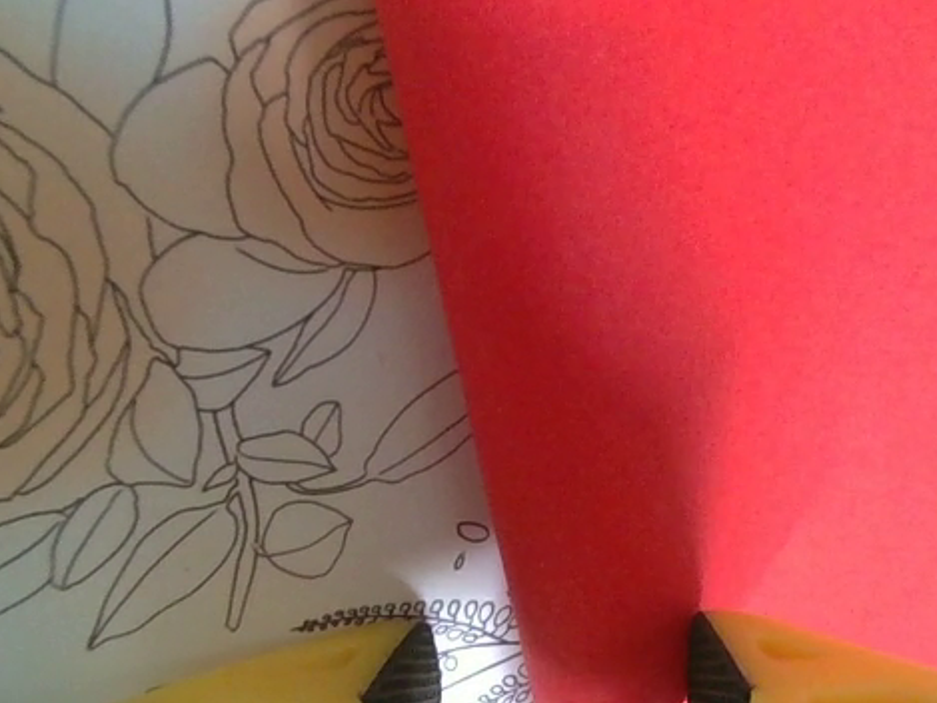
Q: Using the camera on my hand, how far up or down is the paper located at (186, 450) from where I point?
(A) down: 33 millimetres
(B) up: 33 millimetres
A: (B) up: 33 millimetres
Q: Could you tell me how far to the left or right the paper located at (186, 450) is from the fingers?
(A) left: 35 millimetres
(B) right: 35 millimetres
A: (A) left: 35 millimetres
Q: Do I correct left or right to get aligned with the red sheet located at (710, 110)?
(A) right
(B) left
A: (A) right
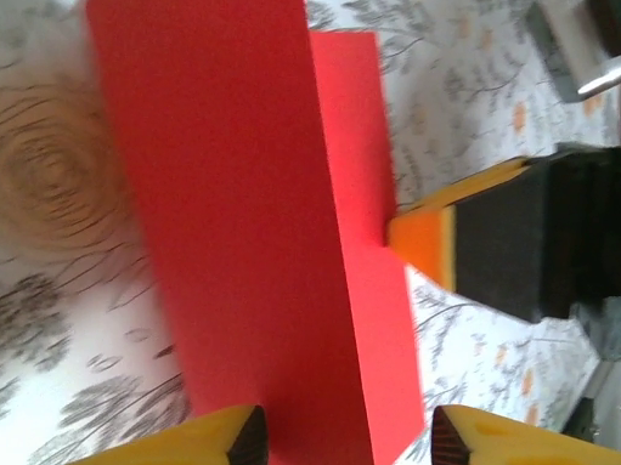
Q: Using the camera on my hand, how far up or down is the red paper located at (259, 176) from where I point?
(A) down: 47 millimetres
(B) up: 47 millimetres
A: (B) up: 47 millimetres
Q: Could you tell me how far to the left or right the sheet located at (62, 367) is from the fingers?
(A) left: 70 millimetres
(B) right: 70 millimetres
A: (A) left: 70 millimetres
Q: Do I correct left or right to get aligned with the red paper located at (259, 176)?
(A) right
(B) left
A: (B) left
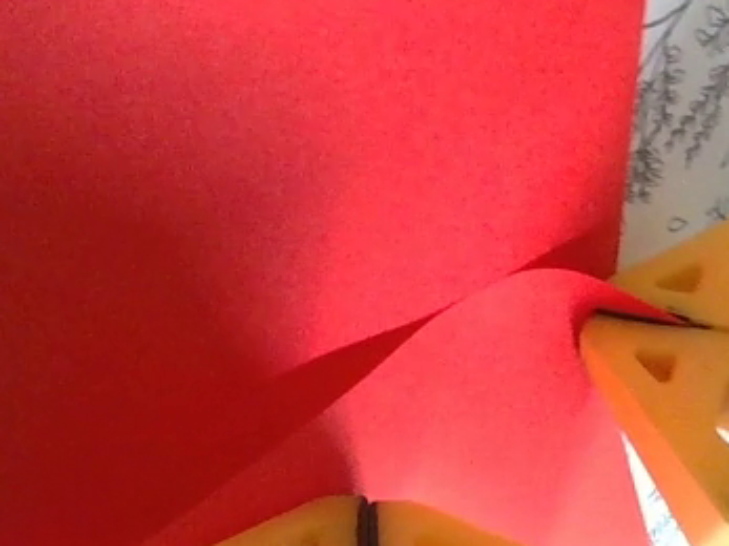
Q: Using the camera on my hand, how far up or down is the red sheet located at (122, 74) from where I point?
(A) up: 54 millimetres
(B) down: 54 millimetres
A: (A) up: 54 millimetres
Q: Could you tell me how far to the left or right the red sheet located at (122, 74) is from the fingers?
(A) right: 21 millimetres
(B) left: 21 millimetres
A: (B) left: 21 millimetres
